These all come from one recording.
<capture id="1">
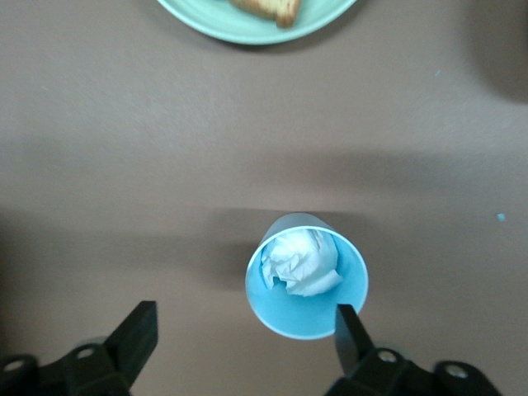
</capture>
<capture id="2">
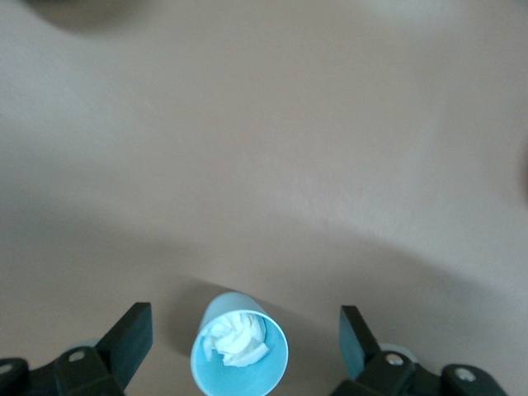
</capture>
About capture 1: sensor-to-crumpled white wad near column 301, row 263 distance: 244mm.
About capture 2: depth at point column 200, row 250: 320mm.
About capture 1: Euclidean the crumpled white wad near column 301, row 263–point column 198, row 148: 126mm.
